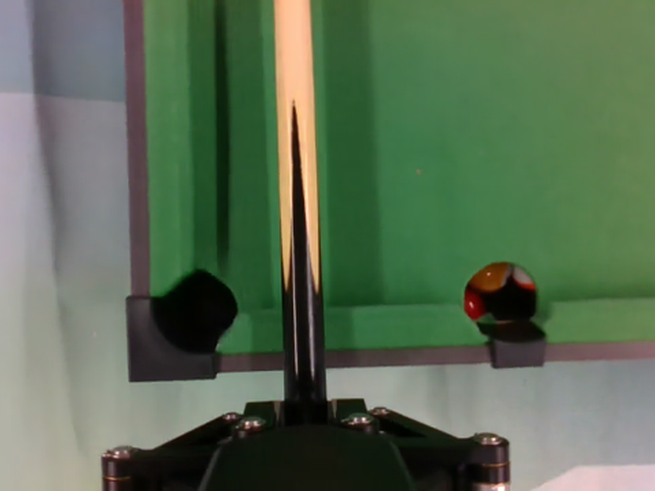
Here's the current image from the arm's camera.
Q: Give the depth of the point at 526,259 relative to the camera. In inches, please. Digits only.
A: 11.9
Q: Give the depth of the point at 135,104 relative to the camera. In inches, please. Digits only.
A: 10.8
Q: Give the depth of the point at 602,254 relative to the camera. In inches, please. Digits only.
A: 12.0
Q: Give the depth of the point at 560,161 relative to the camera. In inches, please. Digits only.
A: 11.9
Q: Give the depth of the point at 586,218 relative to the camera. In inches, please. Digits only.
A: 12.0
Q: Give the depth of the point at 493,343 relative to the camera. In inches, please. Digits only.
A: 11.2
